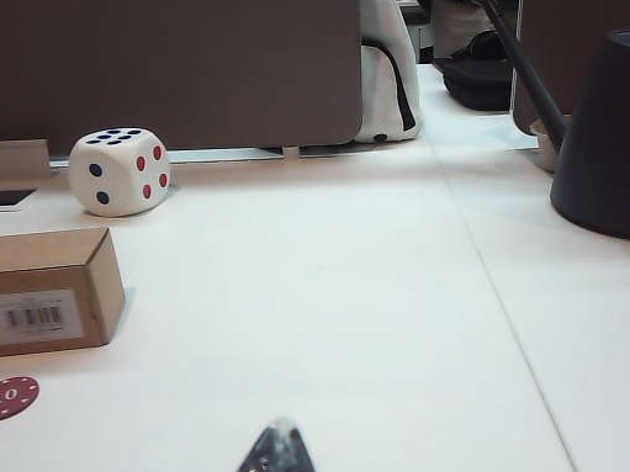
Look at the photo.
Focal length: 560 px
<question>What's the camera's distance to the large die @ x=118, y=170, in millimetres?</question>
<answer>It's about 607 mm away.</answer>
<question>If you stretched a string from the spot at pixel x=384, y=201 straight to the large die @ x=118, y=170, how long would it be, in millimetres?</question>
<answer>I'd say 290 mm.</answer>
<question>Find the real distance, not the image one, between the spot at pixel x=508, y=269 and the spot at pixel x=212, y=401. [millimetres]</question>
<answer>My estimate is 271 mm.</answer>
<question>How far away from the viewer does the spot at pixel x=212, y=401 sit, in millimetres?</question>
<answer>Somewhere near 359 mm.</answer>
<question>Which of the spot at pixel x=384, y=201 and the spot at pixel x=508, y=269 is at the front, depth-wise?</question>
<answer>It's the spot at pixel x=508, y=269.</answer>
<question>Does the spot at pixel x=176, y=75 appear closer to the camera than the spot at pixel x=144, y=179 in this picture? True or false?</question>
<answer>False</answer>
